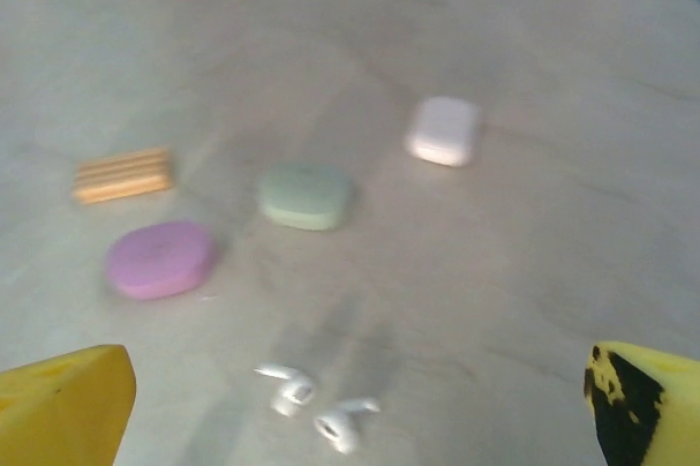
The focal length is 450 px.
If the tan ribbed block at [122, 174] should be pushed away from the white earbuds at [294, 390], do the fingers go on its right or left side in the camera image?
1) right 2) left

1

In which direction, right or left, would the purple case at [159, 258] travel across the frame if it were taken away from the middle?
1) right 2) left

2

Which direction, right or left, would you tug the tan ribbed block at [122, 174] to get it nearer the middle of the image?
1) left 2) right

2

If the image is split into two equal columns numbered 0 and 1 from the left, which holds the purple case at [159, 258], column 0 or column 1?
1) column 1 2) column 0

2

